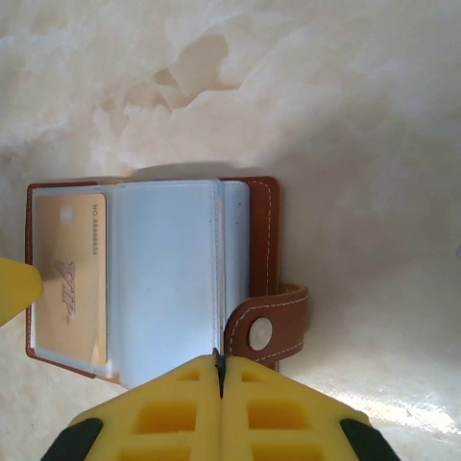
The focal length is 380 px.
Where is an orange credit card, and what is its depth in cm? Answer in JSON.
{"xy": [70, 221], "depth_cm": 18.5}
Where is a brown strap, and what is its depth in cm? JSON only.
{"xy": [283, 307], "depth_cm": 12.1}
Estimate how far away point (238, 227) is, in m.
0.140
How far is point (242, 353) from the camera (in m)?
0.109
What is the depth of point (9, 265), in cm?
16.9
